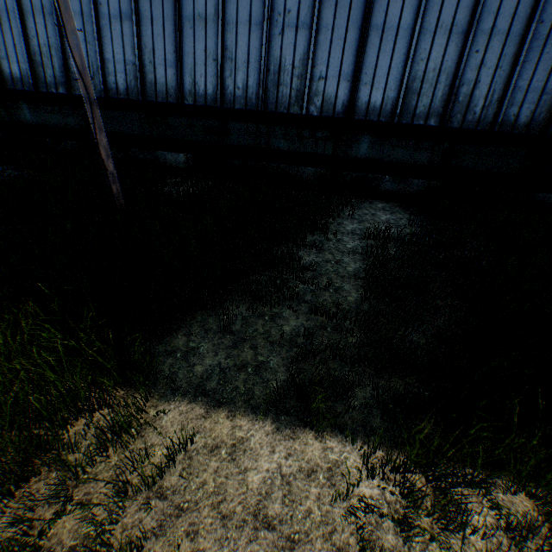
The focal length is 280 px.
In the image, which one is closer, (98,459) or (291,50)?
(98,459)

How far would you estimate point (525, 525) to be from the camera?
2480 millimetres

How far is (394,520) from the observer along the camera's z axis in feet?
7.82

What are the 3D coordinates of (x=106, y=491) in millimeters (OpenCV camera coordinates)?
(-1540, 1955, 2508)

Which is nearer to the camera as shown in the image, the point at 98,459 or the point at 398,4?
the point at 98,459

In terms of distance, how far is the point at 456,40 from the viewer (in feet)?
25.5

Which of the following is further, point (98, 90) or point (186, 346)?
point (98, 90)

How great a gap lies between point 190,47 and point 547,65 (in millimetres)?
10504

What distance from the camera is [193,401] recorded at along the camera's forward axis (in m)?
3.24

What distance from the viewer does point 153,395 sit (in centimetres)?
327

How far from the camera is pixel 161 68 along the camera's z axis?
30.6ft

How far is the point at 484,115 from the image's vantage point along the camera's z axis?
8266mm

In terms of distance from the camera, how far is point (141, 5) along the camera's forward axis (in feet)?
28.8

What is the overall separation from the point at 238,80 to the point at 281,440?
33.8 ft

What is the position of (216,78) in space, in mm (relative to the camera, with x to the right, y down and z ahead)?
(-1989, -6567, 9156)

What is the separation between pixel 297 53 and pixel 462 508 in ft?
35.6

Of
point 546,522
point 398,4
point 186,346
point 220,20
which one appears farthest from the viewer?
point 220,20

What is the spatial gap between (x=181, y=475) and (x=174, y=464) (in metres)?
0.17

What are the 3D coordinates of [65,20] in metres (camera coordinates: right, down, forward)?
(-3.55, -4.30, 4.64)

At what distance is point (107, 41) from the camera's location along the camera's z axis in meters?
9.34

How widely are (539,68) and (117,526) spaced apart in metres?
12.9

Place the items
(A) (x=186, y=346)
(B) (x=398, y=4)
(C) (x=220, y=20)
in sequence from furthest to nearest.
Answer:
(C) (x=220, y=20) > (B) (x=398, y=4) > (A) (x=186, y=346)

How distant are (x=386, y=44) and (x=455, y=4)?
185 cm
